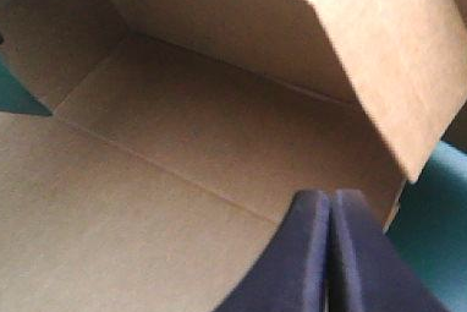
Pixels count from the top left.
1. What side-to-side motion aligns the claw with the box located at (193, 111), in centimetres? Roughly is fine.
left by 10 centimetres
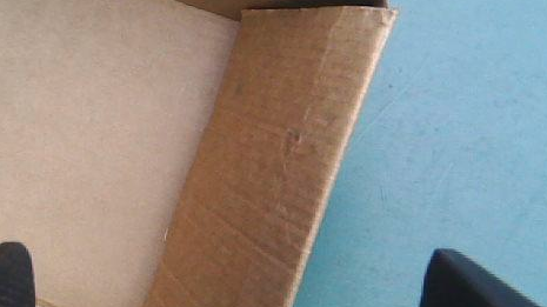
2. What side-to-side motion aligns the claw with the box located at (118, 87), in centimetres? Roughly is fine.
left by 6 centimetres
